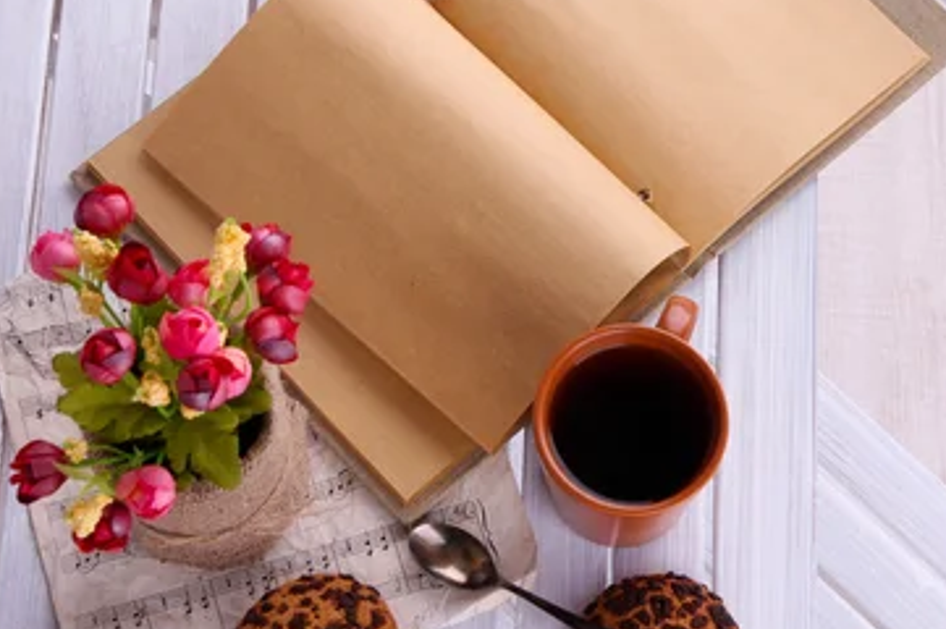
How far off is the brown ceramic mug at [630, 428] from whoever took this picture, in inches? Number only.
40.6
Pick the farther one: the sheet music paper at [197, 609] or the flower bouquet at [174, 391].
sheet music paper
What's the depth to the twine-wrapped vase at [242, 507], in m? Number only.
0.964
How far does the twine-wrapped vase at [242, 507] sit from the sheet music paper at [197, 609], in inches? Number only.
3.9
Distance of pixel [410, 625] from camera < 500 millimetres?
no
